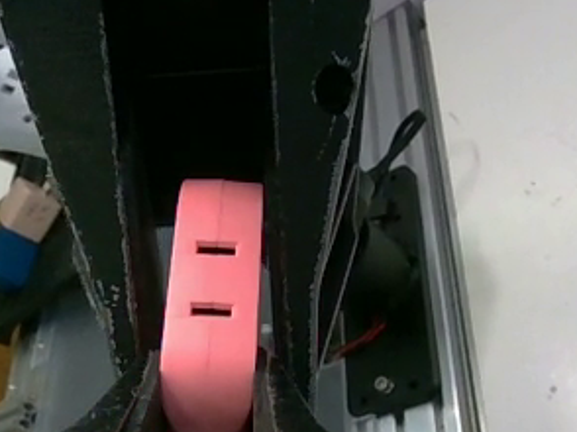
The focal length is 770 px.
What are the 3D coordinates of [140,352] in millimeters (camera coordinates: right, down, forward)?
(-30, 27, 151)

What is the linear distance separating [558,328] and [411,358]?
99 millimetres

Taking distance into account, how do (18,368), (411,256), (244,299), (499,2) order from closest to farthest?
(244,299)
(411,256)
(499,2)
(18,368)

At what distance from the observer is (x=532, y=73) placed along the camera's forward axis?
60.2 centimetres

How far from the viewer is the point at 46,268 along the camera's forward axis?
93.4 centimetres

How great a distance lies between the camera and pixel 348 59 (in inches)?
5.79

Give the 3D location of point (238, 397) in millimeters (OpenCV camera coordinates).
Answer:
(-9, 31, 129)

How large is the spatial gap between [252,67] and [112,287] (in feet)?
0.166

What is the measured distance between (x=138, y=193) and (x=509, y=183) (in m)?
0.451

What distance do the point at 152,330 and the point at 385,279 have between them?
397 mm

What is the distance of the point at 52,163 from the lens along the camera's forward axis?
0.148m

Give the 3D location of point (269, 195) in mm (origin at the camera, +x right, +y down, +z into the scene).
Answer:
(-4, -4, 151)

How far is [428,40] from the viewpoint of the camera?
28.23 inches

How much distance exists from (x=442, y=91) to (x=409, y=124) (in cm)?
7.0

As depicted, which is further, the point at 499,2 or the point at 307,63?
the point at 499,2

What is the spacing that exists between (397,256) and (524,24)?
8.84 inches

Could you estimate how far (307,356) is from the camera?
158 millimetres

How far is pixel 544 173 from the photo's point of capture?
54.7cm

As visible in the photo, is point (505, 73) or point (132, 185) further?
point (505, 73)

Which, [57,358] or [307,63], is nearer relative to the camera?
[307,63]

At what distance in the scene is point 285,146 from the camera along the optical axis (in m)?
0.148

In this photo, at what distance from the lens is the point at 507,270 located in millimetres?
527

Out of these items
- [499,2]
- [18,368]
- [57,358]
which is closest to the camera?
[499,2]
